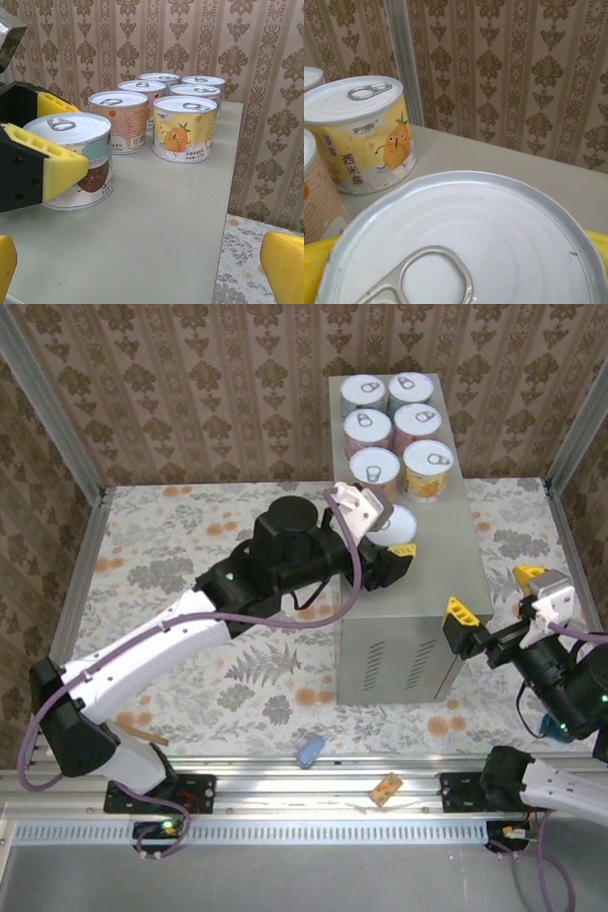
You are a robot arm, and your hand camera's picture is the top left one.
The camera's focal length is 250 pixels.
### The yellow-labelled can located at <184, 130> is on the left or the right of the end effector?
right

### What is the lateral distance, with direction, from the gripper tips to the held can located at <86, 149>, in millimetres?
38 mm left

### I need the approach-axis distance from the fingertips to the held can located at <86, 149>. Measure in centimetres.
10.5 cm

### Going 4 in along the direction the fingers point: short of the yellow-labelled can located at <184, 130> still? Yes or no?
yes

